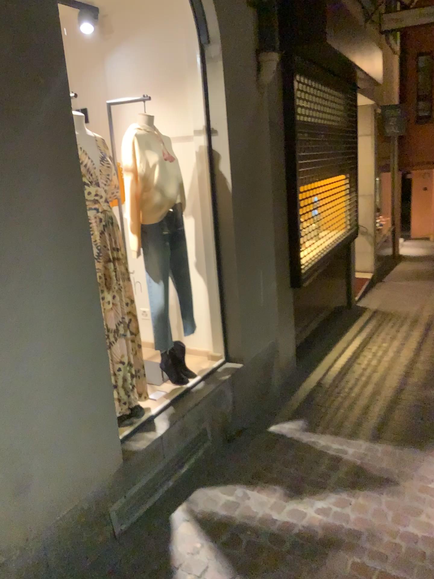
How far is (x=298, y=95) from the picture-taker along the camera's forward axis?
4.00m

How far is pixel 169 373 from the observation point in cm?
308

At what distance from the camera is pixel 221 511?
7.96ft

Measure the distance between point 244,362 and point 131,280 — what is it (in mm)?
1107

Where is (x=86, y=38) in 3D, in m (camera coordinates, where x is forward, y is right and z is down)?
(3.38, -0.91, -1.71)

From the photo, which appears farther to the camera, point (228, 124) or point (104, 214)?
point (228, 124)

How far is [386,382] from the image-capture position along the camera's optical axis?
13.3 feet

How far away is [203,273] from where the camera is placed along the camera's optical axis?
11.0 feet

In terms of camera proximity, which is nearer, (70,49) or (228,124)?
(228,124)

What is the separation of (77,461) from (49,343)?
0.55 m

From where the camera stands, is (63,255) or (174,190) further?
(174,190)

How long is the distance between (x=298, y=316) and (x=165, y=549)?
114 inches

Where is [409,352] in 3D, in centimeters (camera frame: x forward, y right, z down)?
(474, 189, 68)

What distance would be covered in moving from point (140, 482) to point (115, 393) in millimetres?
464

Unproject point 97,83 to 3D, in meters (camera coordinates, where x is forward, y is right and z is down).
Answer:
(3.43, -0.84, -1.41)

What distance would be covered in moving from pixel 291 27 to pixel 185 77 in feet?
3.34

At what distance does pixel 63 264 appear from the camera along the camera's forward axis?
1.92 m

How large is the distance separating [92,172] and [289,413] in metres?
2.20

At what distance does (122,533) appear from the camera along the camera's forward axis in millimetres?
2260

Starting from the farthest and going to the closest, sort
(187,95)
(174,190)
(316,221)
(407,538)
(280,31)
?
(316,221) > (280,31) > (187,95) > (174,190) > (407,538)

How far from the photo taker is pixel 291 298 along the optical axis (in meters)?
4.24

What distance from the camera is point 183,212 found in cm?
321

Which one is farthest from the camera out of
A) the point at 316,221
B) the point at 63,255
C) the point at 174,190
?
the point at 316,221
